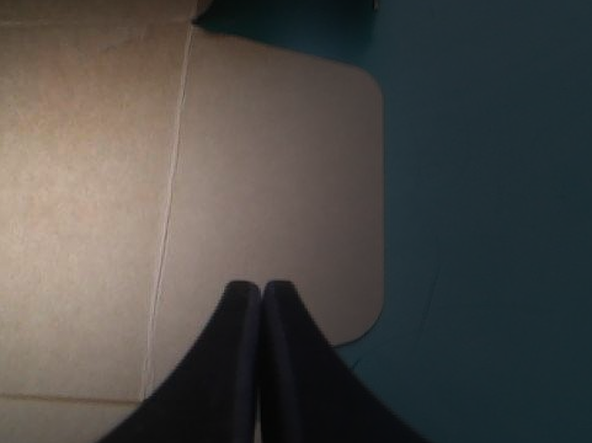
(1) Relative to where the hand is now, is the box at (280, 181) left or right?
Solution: right
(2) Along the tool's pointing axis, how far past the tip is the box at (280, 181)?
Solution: That'd be 154mm.
